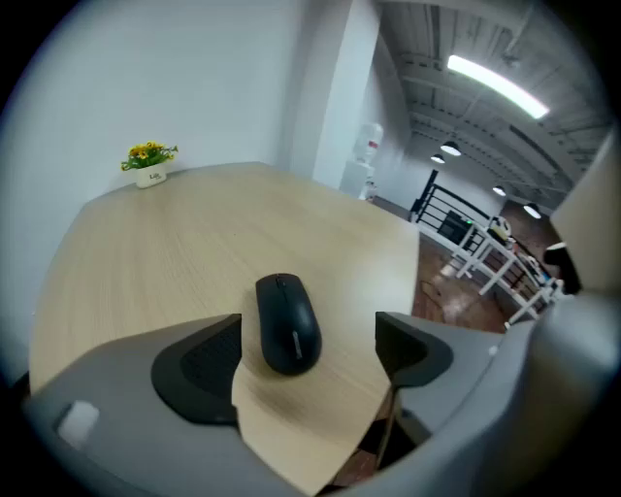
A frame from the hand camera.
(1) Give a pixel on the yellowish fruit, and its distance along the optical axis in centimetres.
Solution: There isn't a yellowish fruit in this view.
